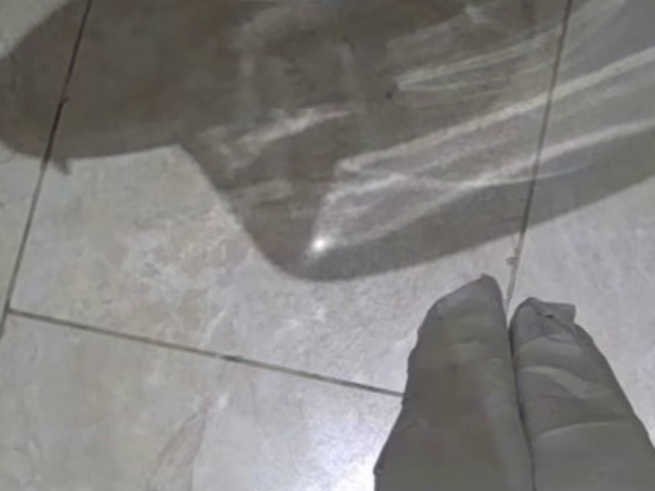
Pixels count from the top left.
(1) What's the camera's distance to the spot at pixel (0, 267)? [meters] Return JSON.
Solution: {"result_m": 0.702}
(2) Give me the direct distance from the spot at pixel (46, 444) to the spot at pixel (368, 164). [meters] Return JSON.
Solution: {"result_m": 0.296}
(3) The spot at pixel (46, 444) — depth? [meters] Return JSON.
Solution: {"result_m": 0.670}
